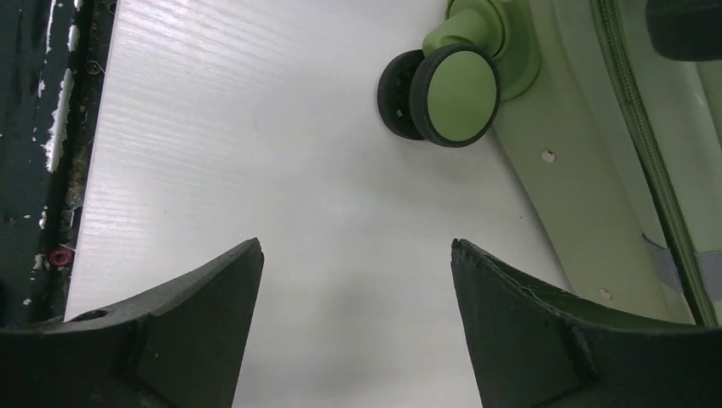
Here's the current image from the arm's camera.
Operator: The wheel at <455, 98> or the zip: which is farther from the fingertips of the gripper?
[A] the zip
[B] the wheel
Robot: [A]
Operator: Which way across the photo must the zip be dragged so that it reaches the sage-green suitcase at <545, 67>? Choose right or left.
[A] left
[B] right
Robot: [A]
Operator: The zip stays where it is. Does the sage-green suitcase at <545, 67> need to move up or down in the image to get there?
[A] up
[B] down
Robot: [B]
